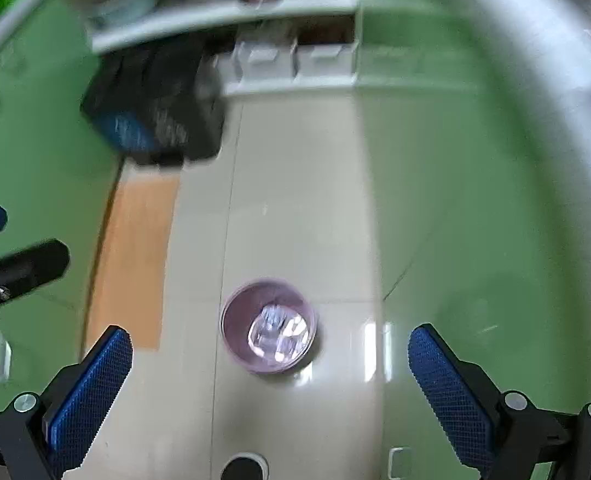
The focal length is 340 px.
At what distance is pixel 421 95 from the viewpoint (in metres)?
0.426

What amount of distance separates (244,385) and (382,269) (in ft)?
1.616

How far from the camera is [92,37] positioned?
88.4 cm

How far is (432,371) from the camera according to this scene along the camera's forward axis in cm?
9.4

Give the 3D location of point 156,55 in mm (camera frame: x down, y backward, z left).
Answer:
(-600, -903, 441)

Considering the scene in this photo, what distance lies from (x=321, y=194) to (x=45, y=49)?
987 millimetres

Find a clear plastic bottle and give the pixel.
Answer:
(276, 332)

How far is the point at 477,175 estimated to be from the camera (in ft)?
0.919

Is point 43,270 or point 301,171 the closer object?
point 43,270

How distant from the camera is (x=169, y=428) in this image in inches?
31.69

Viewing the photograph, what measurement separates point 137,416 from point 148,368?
0.526 ft

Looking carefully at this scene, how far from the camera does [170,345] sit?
35.65 inches

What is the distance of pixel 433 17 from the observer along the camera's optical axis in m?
0.308

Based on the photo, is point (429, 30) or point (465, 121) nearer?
point (465, 121)

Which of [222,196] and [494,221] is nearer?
[494,221]

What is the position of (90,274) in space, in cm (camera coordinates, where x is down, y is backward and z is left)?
(11.7, -98.1, 69.0)

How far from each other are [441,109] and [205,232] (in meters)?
0.838

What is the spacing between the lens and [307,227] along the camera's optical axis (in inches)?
40.07
